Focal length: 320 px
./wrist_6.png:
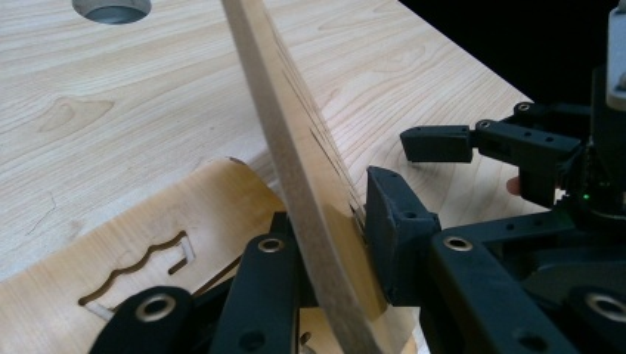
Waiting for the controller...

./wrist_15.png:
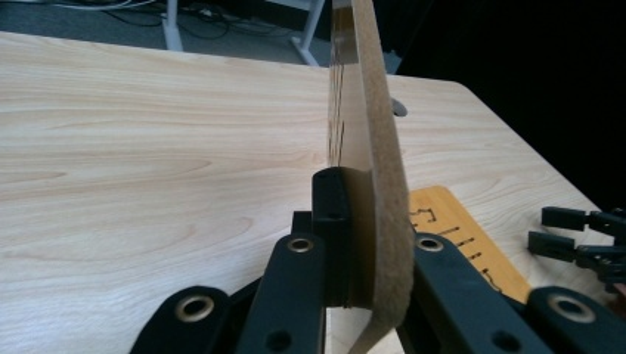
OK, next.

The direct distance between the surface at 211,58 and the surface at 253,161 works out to 16.5 centimeters.
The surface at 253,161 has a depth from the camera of 28.7 centimeters.
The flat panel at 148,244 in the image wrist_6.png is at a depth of 13.3 centimeters.
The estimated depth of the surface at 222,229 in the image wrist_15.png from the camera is 23.1 centimeters.
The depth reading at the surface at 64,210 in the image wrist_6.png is 14.8 centimeters.
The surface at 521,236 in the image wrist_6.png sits 12.3 centimeters from the camera.
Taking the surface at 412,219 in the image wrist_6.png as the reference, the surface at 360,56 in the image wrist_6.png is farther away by 18.7 centimeters.
